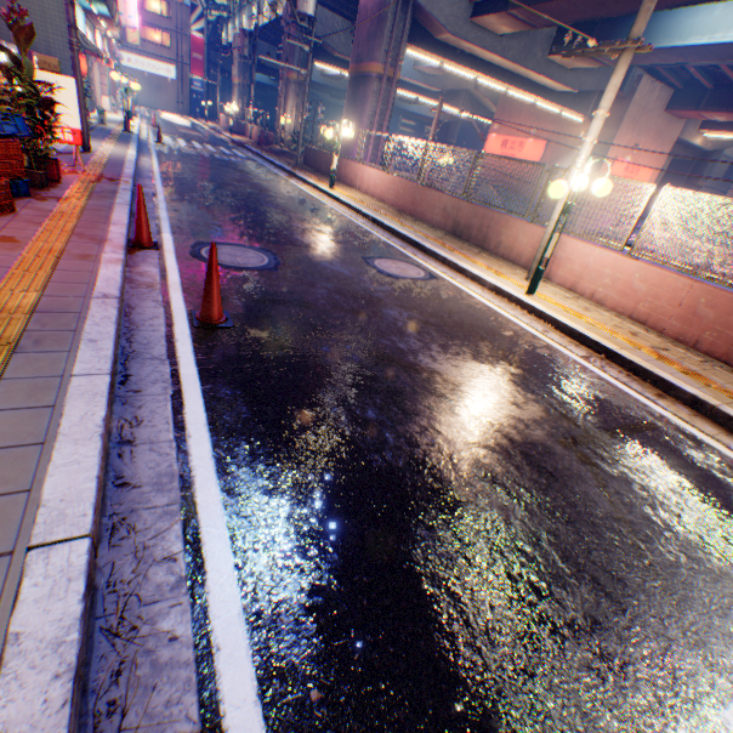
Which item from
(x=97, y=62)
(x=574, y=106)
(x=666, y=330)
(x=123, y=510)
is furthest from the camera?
(x=574, y=106)

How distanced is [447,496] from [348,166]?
17567mm

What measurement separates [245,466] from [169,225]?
20.4ft

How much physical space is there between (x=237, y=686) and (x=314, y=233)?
28.5 ft

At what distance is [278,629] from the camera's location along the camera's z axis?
5.96 feet

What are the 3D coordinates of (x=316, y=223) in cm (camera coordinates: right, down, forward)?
(-130, -369, 1004)

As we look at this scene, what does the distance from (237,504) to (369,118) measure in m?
21.4

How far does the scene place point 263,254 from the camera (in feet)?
22.3

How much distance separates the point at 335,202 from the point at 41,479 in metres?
13.7

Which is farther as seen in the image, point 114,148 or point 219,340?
point 114,148

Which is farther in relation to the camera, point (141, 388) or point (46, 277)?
point (46, 277)

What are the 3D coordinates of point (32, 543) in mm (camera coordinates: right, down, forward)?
(-1466, 775, 1707)

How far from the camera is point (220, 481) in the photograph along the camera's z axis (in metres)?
2.46

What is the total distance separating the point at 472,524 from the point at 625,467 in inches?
75.5

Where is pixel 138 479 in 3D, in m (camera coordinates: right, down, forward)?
(-1.36, 0.68, 2.33)

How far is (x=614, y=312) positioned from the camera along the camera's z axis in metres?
7.56

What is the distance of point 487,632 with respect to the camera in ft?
6.58

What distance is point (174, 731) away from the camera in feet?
4.73

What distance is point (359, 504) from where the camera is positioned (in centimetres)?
254

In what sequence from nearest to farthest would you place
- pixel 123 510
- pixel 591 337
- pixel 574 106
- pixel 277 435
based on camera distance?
1. pixel 123 510
2. pixel 277 435
3. pixel 591 337
4. pixel 574 106

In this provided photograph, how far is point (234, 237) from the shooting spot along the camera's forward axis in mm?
7341

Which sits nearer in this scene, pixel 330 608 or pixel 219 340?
pixel 330 608

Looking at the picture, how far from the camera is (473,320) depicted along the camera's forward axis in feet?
20.2
